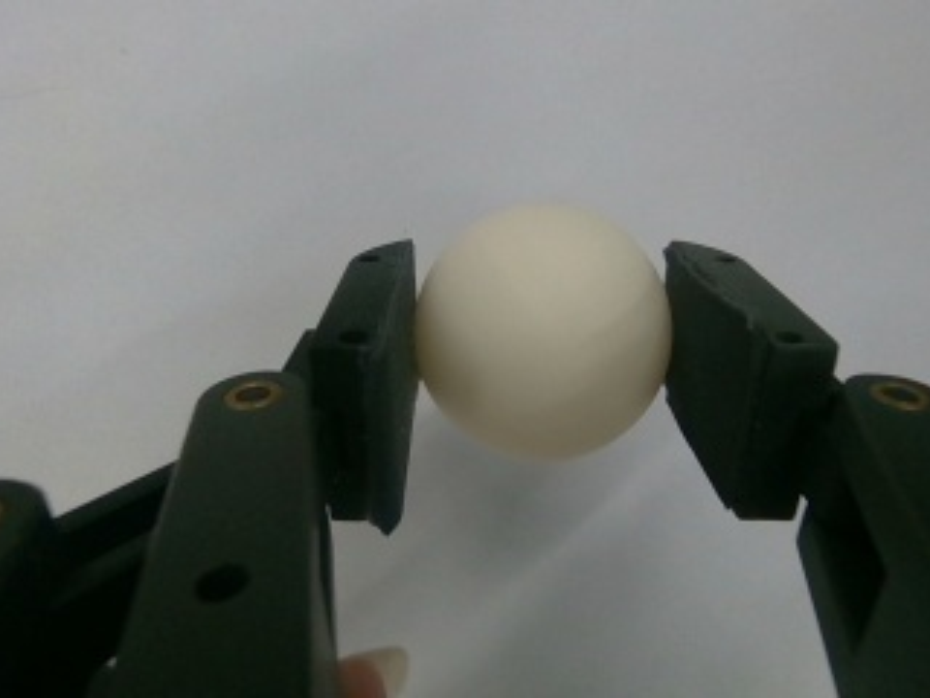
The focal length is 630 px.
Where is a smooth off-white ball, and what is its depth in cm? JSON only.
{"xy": [524, 385], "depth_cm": 9.8}
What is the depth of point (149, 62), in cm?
17.2
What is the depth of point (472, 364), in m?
0.10
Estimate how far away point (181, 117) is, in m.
0.17
